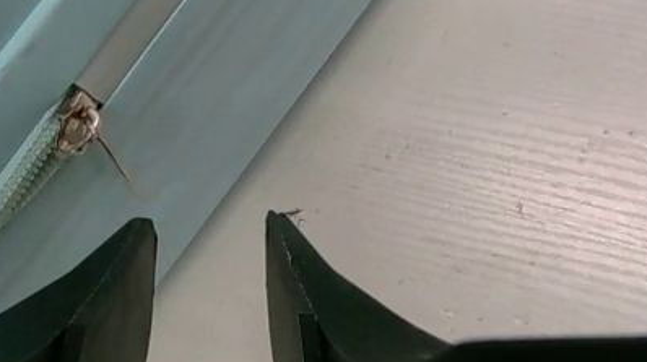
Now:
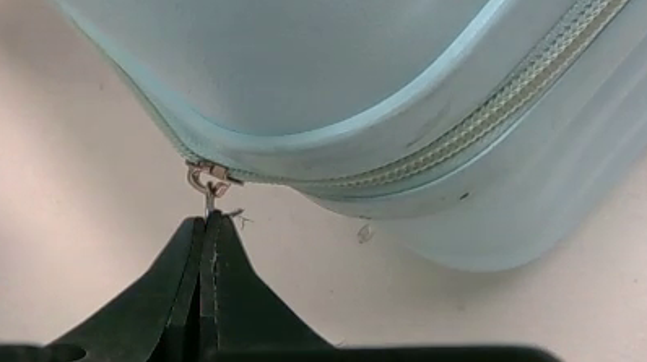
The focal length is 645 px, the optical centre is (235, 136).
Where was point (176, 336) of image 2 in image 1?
on the gripper
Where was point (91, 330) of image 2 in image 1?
on the gripper
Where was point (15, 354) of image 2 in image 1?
on the gripper
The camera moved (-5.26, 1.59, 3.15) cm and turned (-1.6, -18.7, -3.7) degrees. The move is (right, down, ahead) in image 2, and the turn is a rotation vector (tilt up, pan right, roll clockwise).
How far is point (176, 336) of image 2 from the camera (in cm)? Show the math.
Same point in image 1: it moves with the camera, so can't triangulate
Depth by eye ≈ 8.0 cm
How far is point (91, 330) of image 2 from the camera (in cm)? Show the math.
Same point in image 1: it moves with the camera, so can't triangulate
Depth by eye ≈ 8.3 cm
